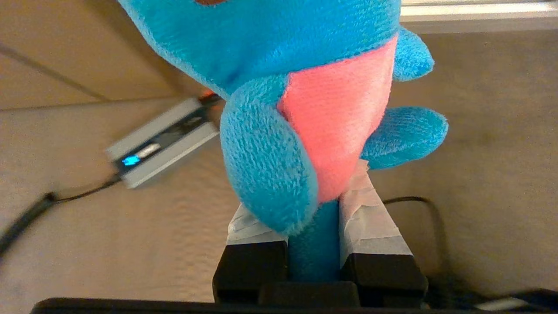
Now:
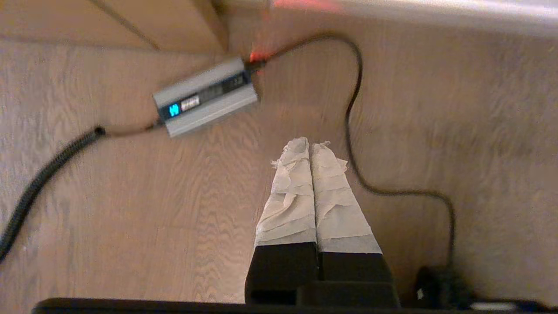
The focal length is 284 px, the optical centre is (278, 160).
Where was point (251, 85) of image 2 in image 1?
[210, 122]
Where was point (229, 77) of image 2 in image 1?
[184, 119]
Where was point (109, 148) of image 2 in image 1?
[65, 214]
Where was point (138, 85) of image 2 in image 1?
[90, 141]
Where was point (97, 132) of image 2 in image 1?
[49, 200]
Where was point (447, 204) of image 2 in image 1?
[429, 206]
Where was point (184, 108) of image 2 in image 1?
[141, 157]
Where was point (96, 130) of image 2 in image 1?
[47, 197]
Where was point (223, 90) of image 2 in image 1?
[181, 133]
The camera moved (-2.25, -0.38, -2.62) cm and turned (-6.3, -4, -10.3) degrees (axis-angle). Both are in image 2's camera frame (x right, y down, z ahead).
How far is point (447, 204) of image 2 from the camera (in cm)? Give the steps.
In image 1: (429, 206)
Lens distortion: small
Without the rotation = (429, 206) rotated by (6.3, 4, 10.3) degrees = (444, 204)
Parallax in x = 444 − 447 = -3 px, too small to triangulate
Depth ≈ 66.3 cm
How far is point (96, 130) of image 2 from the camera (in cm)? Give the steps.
In image 1: (47, 197)
Lens distortion: small
Without the rotation = (47, 197) rotated by (6.3, 4, 10.3) degrees = (78, 127)
Parallax in x = 78 − 96 = -18 px
Pixels from centre = 78 − 278 = -200 px
Depth = (focal length × move right − pixels from centre × move ahead) ÷ parallax = (284 × (-2.25) − (-200) × (-2.62)) ÷ (-18) = (-639 − 524) ÷ (-18) = -1163 ÷ (-18) = 64.6 cm
